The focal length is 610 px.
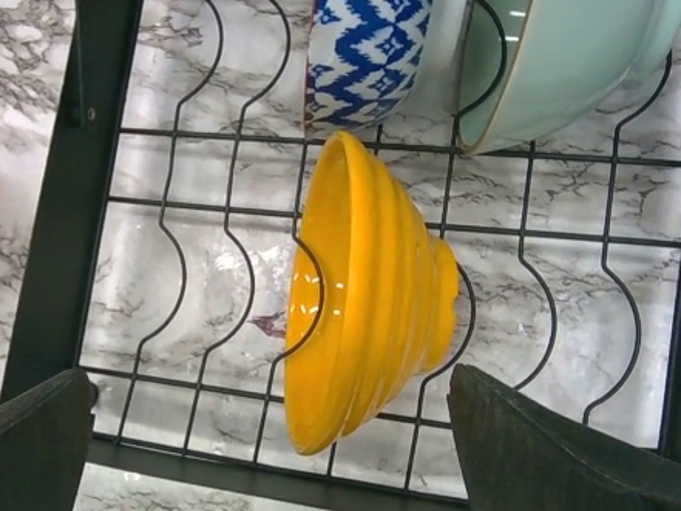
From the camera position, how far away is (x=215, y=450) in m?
0.30

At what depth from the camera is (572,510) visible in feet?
0.27

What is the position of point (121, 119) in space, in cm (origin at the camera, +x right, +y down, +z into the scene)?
(-11.7, -7.2, 31.9)

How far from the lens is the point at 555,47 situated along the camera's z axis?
0.684ft

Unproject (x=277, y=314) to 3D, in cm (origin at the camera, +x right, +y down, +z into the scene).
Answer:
(-3.3, 3.1, 31.3)

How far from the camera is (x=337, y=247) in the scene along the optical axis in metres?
0.27

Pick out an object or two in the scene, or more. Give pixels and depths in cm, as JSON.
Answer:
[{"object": "yellow bowl", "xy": [366, 292], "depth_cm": 18.5}]

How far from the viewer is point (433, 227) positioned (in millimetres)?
310

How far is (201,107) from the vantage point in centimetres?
34.1

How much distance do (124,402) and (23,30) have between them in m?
0.24

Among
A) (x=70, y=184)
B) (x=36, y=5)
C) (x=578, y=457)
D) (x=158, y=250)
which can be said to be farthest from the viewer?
(x=36, y=5)

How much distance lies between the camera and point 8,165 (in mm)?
351

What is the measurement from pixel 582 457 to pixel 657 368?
0.23m

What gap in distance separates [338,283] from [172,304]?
4.06 inches

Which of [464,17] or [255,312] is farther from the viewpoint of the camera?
[255,312]

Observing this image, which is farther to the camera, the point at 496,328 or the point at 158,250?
the point at 158,250

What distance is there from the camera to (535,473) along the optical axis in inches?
3.79

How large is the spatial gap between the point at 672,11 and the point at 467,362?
16.3cm
